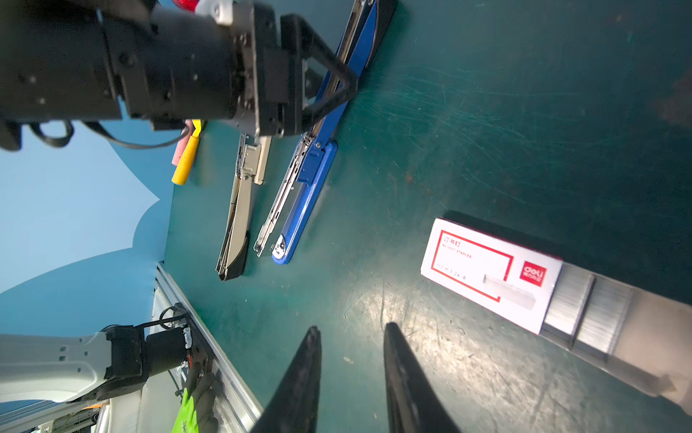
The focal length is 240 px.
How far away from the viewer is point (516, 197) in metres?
0.147

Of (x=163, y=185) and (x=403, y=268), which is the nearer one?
(x=403, y=268)

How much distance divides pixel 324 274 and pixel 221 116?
16.3 cm

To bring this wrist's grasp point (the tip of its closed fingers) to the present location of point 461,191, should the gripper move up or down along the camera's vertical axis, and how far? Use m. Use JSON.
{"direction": "up", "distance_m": 0.055}

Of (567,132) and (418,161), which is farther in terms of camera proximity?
(418,161)

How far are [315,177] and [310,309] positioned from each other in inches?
5.17

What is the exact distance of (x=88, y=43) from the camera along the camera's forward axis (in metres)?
0.105

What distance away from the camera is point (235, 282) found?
1.223 feet

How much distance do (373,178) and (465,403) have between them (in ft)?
0.536

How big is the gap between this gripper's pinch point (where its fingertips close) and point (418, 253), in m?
0.107

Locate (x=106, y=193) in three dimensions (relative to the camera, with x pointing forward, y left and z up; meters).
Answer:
(0.576, 0.577, 0.011)

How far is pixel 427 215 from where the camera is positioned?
183mm

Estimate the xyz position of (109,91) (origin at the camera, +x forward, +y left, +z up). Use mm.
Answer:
(117, 116, 48)

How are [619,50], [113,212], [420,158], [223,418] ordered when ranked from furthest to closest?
[113,212] → [223,418] → [420,158] → [619,50]

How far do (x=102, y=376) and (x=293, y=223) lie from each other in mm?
344

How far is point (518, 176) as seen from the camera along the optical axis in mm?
148

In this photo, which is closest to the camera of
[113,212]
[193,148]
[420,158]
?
[420,158]

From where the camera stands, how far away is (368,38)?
215mm

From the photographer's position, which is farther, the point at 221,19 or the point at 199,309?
the point at 199,309

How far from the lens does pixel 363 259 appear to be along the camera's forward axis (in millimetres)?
219

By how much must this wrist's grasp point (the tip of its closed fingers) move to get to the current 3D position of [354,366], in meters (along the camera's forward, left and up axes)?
(0.121, -0.007, -0.089)

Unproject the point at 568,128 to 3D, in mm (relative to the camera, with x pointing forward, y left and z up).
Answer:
(134, -122, 36)

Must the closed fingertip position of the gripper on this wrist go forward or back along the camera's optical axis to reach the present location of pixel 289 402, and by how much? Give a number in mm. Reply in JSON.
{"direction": "back", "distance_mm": 34}

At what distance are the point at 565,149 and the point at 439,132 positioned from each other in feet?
0.243

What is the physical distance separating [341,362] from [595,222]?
212mm

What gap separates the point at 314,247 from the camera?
0.861 feet

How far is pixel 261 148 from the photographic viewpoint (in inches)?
13.06
